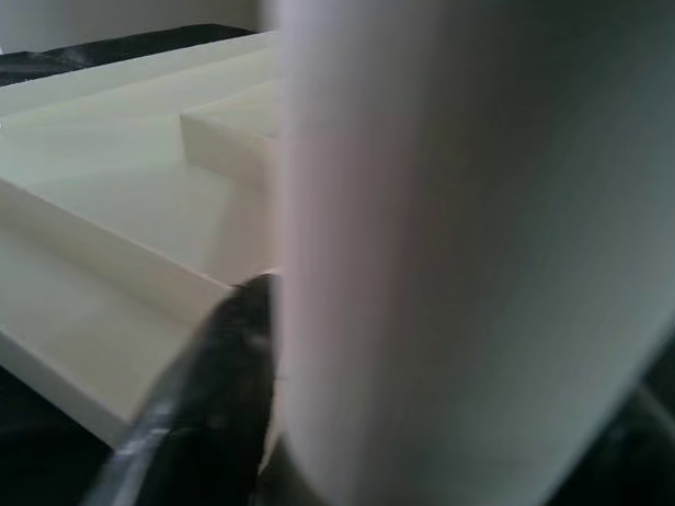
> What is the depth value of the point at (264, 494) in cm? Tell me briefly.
Approximately 6.7 centimetres.
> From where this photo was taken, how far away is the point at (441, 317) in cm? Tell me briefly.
It's about 5.4 centimetres away.
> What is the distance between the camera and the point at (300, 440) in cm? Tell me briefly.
Somewhere near 6.4 centimetres.
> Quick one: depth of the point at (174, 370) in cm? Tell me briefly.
The camera is 6.5 centimetres from the point at (174, 370).
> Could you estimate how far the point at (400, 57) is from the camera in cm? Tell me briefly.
4.7 centimetres or so.
